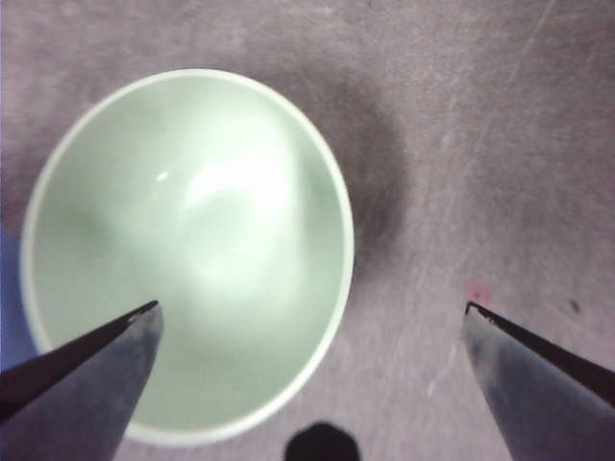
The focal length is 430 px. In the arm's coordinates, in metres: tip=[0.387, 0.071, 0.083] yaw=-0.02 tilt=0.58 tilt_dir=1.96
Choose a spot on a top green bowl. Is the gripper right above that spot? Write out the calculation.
Top green bowl: at (193, 196)
Going straight down, the gripper lands at: (328, 310)
Offset right in the picture ≈ -0.080 m
Offset up in the picture ≈ 0.054 m
Picture right, in the arm's axes = (cos(yaw), sin(yaw)) = (cos(-0.02), sin(-0.02)) = (1.000, -0.020)
Picture up, in the arm's axes = (-sin(yaw), cos(yaw)) = (0.020, 1.000)
Move = offset right × picture right + offset up × picture up = -0.080 × (1.000, -0.020) + 0.054 × (0.020, 1.000) = (-0.079, 0.056) m
Target = tip + move = (0.387, 0.071) + (-0.079, 0.056) = (0.308, 0.127) m
Distance to move = √((-0.079)² + 0.056²) = 0.097 m
Lined up (within 0.02 m)? 0.097 ≥ 0.02, so no
